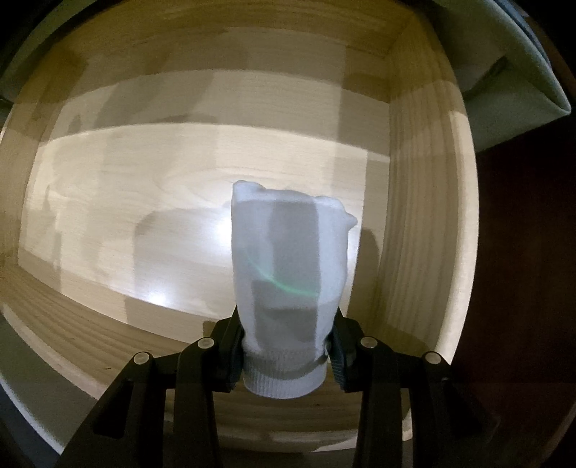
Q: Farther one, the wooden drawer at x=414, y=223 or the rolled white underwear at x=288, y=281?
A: The wooden drawer.
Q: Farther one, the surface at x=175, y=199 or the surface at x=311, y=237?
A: The surface at x=175, y=199.
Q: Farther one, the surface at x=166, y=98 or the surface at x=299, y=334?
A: The surface at x=166, y=98.
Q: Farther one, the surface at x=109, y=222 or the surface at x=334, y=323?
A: The surface at x=109, y=222.
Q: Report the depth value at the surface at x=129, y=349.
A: Approx. 11.1 cm.
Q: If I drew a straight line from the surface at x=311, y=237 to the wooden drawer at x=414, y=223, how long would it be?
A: Approx. 6.3 cm.
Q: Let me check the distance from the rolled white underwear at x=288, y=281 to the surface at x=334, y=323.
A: Approx. 3.2 cm.
